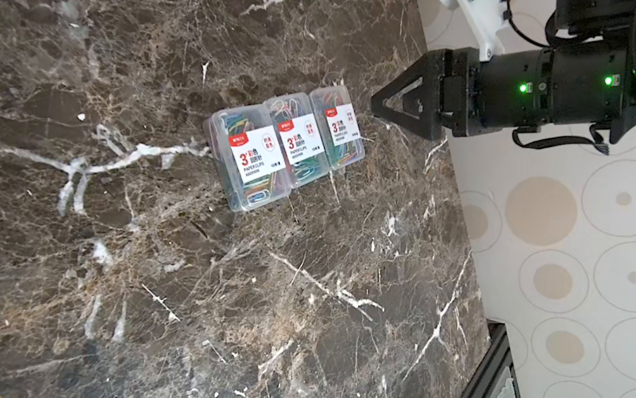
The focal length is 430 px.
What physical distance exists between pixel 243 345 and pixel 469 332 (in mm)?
423

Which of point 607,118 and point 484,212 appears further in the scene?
point 484,212

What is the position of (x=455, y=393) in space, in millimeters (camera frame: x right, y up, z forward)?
(193, -257, 562)

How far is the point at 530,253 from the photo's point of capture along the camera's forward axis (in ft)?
2.21

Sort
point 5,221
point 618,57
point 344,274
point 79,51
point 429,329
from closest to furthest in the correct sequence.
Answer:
point 5,221, point 79,51, point 618,57, point 344,274, point 429,329

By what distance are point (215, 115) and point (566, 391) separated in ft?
2.38

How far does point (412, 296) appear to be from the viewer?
516 millimetres

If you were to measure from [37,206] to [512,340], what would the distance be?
2.418ft

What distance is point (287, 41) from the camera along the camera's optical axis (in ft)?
1.37

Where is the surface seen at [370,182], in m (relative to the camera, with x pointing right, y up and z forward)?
(0.061, 0.015, 0.485)

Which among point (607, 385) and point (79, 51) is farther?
point (607, 385)

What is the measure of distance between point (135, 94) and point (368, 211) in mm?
262

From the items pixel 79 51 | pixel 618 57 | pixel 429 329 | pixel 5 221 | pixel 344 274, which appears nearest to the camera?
pixel 5 221

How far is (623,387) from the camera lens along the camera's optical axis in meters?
0.63

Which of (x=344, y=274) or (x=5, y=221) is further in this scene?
(x=344, y=274)

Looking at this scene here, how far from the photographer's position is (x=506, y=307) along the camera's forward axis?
719 millimetres

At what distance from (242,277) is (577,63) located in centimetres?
29.6

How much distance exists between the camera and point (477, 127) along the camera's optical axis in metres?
0.37

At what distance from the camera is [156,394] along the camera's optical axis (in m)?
0.27

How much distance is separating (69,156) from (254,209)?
0.14 metres

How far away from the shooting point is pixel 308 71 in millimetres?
433

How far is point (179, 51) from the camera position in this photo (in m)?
0.33

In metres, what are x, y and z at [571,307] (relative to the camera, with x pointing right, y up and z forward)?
(0.412, -0.166, 0.653)
